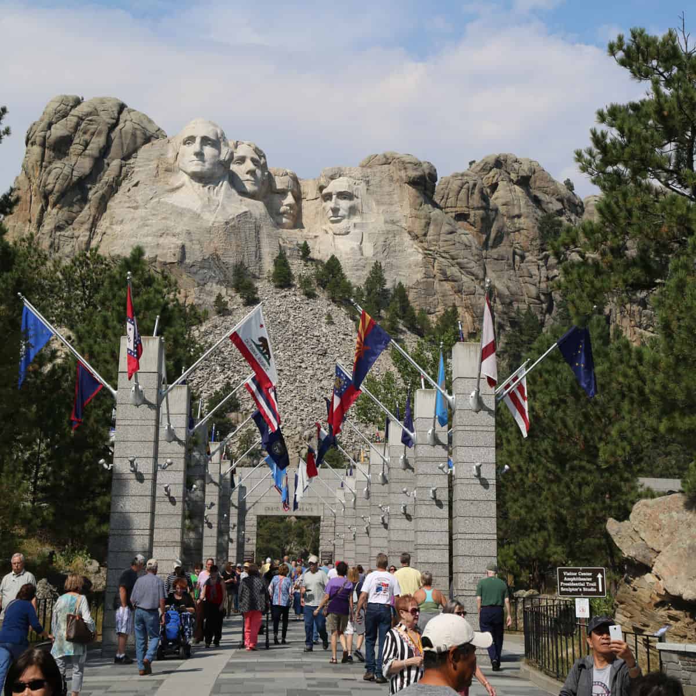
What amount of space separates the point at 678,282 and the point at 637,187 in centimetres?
248

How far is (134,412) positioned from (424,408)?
8.13m

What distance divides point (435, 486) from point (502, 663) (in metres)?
8.26

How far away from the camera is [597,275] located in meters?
16.9

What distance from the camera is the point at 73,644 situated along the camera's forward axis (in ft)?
35.7

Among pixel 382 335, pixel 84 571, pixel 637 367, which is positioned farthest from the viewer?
pixel 84 571

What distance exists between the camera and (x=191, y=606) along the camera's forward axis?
17375mm

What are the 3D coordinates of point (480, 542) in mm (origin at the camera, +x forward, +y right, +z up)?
(18750, 2407, -3534)

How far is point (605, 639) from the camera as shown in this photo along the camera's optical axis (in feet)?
20.1

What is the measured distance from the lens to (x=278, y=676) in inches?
563

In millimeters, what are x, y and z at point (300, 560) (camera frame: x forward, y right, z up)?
(47344, -2195, -9749)

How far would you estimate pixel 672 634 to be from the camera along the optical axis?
661 inches

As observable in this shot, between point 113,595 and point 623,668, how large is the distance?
14.3m

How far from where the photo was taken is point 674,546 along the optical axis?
16.7 m

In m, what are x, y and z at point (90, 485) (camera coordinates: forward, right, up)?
(30.27, -7.56, -4.04)

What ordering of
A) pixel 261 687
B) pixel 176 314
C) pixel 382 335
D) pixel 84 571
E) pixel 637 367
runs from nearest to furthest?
pixel 261 687 → pixel 637 367 → pixel 382 335 → pixel 84 571 → pixel 176 314

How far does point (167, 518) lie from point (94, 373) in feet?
17.5

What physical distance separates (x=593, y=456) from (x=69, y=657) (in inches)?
719

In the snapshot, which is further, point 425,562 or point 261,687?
point 425,562

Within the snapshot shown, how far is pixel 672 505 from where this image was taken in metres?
18.0

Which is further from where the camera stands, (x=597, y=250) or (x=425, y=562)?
(x=425, y=562)

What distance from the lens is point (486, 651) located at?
1714 centimetres
